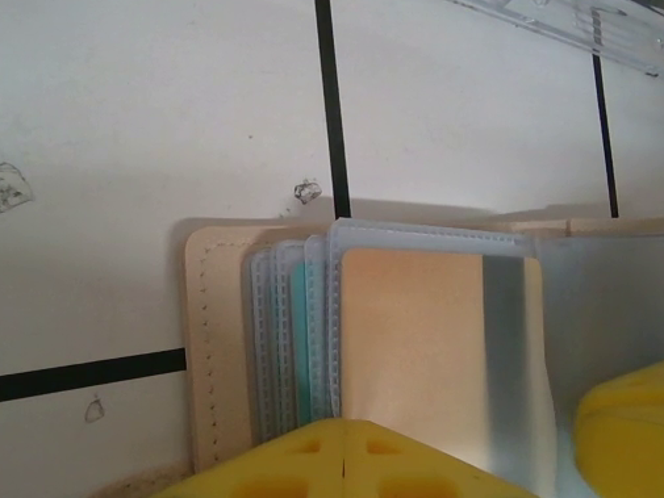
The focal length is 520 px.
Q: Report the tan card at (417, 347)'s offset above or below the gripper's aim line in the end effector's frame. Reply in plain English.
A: Seen from the wrist camera, the tan card at (417, 347) sits off the gripper axis vertically, at 9 mm up.
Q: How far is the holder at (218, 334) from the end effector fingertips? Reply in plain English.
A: Straight-line range from the fingertips to the holder at (218, 334): 30 mm.
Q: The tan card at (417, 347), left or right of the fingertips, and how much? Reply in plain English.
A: The sideways correction needed to align the end effector with the tan card at (417, 347) is 15 mm right.
